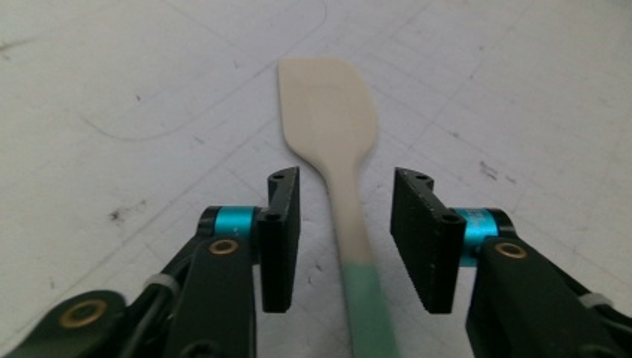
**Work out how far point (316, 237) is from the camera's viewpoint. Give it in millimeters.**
118 millimeters.

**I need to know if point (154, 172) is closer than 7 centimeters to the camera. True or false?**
False.

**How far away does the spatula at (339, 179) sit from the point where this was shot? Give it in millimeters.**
131 millimeters.

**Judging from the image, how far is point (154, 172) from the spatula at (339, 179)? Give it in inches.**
2.9 inches.

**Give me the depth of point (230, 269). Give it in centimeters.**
6.1 centimeters.

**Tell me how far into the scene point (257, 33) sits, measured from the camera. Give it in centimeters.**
18.0 centimeters.

